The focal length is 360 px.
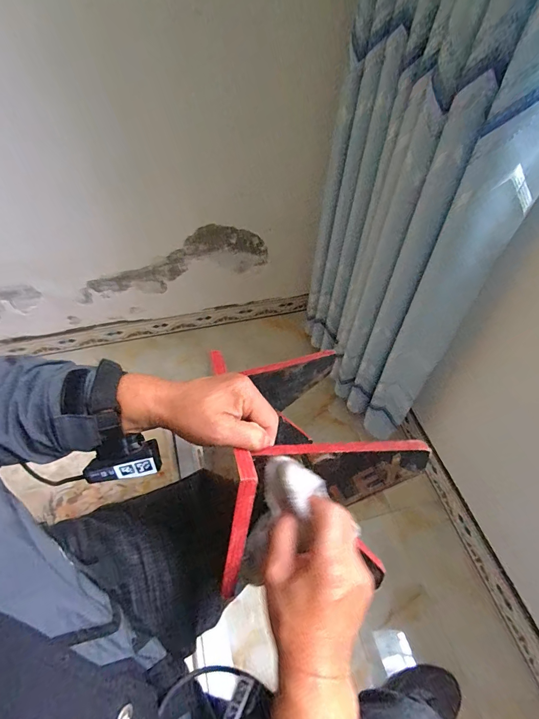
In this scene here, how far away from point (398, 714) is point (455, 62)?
773mm

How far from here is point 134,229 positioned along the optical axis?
0.964 meters

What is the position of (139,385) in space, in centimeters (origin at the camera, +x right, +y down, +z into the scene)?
(-12.5, 2.5, 34.6)

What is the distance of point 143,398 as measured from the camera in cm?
34.1

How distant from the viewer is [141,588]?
15.69 inches

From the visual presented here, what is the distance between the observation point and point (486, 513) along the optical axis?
935 millimetres

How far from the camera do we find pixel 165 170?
0.824 metres

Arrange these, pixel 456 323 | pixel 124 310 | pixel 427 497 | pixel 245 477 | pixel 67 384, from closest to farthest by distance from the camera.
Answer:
pixel 245 477, pixel 67 384, pixel 456 323, pixel 427 497, pixel 124 310

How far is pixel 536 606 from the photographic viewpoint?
0.838 m

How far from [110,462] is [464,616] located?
2.987 feet

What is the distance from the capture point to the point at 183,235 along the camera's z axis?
1023mm

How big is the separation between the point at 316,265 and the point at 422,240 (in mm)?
443

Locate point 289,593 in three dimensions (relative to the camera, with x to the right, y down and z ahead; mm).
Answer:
(16, 193, 295)

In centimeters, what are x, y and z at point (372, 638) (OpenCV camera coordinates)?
(23.2, 63.3, 81.2)

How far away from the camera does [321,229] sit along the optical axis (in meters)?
1.007

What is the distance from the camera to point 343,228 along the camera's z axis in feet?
3.010

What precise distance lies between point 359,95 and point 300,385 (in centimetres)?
58.0

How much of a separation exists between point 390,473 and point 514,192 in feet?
1.402

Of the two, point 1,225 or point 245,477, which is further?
point 1,225

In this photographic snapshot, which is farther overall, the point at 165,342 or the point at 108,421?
the point at 165,342

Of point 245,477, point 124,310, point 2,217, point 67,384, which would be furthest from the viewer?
point 124,310

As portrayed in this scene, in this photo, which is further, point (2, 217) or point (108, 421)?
point (2, 217)

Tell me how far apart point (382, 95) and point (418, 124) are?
0.134 metres
